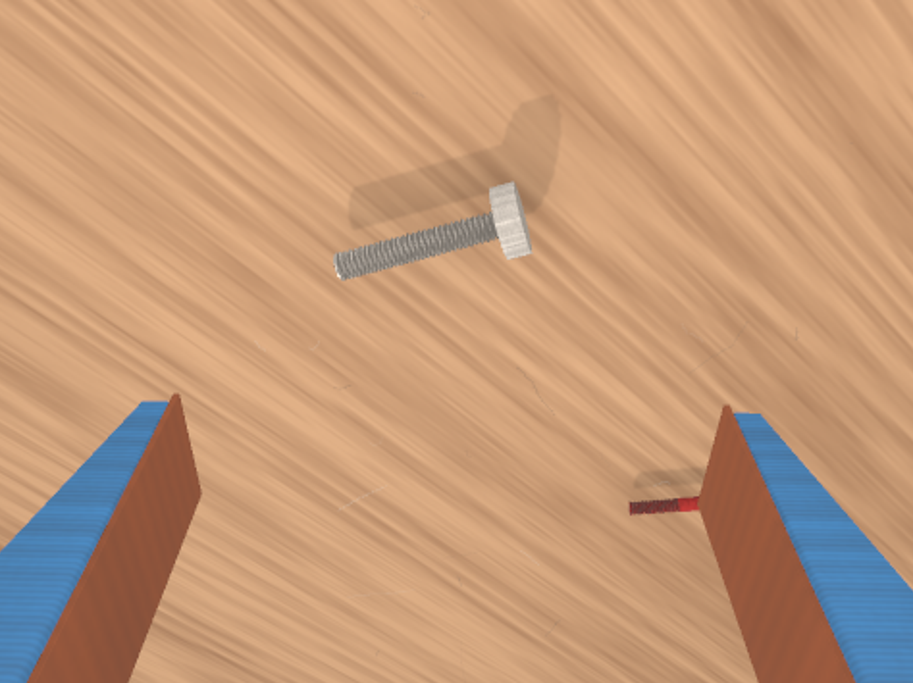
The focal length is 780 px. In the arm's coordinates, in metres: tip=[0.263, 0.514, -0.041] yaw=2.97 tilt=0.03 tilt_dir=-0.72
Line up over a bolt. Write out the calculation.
Bolt: at (445, 237)
Going straight down, the gripper lands at: (464, 241)
Error right in the image: about -0.003 m
Error up in the image: about 0.000 m
Image right, in the arm's axes = (cos(yaw), sin(yaw)) = (cos(2.97), sin(2.97)) = (-0.985, 0.171)
Image up, in the arm's axes = (-sin(yaw), cos(yaw)) = (-0.171, -0.985)
Move = error right * image right + error up * image up = -0.003 * (-0.985, 0.171) + 0.000 * (-0.171, -0.985) = (0.003, -0.001) m
Goal = tip + move = (0.263, 0.514) + (0.003, -0.001) = (0.266, 0.513) m
Length of the move = sqrt(0.003^2 + (-0.001)^2) = 0.003 m
Lined up already (within 0.02 m)? 0.003 < 0.02, so yes
